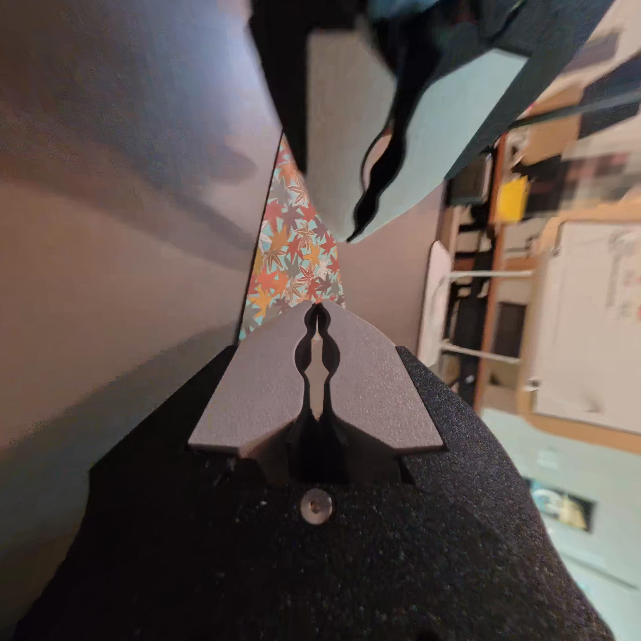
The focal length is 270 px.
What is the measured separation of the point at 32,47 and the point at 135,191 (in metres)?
0.04

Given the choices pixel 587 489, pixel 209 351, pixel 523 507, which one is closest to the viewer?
pixel 523 507

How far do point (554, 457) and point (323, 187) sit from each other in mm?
5057

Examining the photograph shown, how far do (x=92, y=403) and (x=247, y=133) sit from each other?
0.14 meters

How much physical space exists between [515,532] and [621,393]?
49.6cm

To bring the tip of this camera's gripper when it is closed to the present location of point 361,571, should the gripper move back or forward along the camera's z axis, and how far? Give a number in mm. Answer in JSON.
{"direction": "back", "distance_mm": 102}

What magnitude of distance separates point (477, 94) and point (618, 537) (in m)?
5.43

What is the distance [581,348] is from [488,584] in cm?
48.3

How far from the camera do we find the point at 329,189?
0.357 feet

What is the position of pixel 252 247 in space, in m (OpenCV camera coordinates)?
(-0.037, -0.040, 0.148)

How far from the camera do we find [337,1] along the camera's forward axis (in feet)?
0.20

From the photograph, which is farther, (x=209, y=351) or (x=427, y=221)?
(x=427, y=221)

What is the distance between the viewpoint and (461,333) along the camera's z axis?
5.429 ft

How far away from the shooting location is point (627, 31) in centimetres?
299.8

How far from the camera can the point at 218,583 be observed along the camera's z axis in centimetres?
4.1

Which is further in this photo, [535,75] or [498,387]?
[498,387]

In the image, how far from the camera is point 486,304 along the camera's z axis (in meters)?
1.60

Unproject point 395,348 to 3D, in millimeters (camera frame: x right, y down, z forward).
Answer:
(27, 10, 96)

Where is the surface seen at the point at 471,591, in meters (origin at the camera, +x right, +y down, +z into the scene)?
(0.023, 0.041, 0.041)

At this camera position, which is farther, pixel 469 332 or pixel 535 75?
pixel 469 332

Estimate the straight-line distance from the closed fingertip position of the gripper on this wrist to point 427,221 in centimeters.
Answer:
34.8

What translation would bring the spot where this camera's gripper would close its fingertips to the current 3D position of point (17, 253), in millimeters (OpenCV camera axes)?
(-87, -11, -66)

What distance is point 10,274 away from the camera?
3.07 inches

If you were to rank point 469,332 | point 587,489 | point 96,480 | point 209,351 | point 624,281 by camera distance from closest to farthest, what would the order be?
point 96,480, point 209,351, point 624,281, point 469,332, point 587,489

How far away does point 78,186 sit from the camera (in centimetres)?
8.7

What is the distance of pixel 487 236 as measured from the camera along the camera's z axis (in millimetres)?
1718

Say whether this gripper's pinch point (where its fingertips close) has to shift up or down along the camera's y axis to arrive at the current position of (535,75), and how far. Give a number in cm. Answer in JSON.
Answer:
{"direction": "up", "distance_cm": 6.4}
